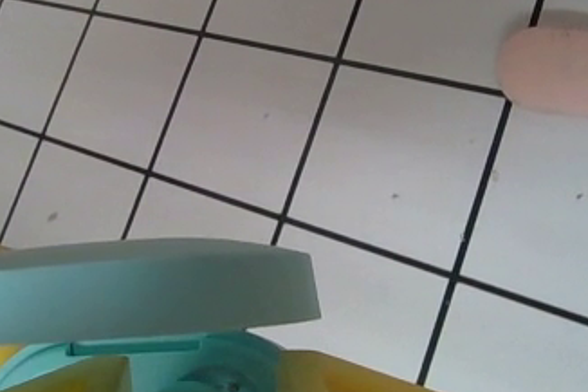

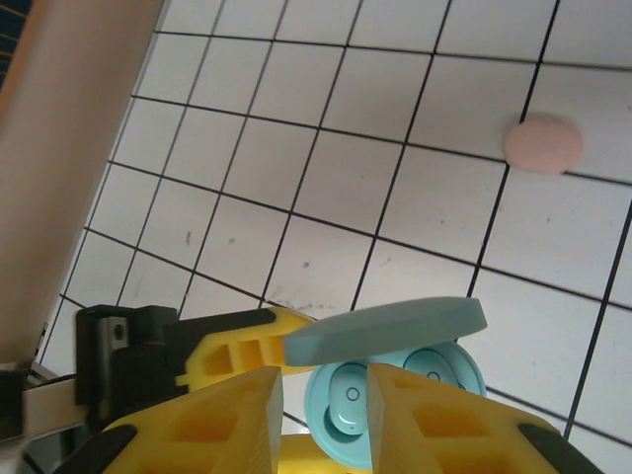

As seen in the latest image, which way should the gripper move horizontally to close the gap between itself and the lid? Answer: right
